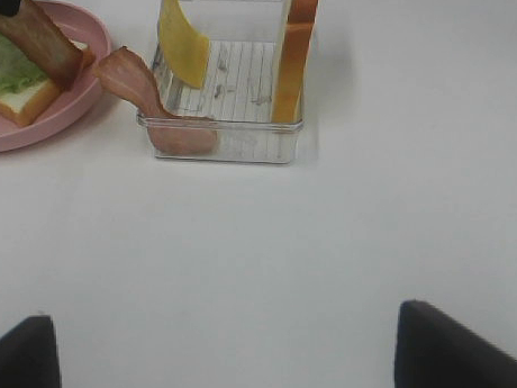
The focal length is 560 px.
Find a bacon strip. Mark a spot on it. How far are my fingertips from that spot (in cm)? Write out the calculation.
Where the fingertips would meet: pixel (219, 347), depth ≈ 12.0 cm
Bacon strip: pixel (29, 29), depth ≈ 47.4 cm
Forward = object depth − fingertip depth = 47.4 − 12.0 = 35.4 cm
Right of the fingertips ≈ -15.8 cm
Down from the fingertips ≈ -17.4 cm
Total distance = √(forward² + right² + down²) = √(35.4² + (-15.8)² + (-17.4)²) = 42.5 cm
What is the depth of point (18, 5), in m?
0.452
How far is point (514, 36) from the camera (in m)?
0.570
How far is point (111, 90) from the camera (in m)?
0.436
